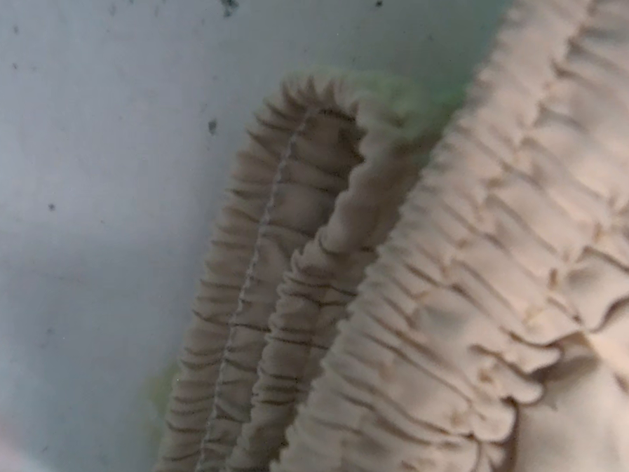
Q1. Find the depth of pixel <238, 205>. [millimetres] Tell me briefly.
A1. Close to 91 mm.

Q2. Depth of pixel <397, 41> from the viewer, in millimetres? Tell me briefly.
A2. Looks like 107 mm.

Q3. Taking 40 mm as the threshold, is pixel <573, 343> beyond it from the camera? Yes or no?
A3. Yes.

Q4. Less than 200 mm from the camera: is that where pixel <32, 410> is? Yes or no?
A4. Yes.

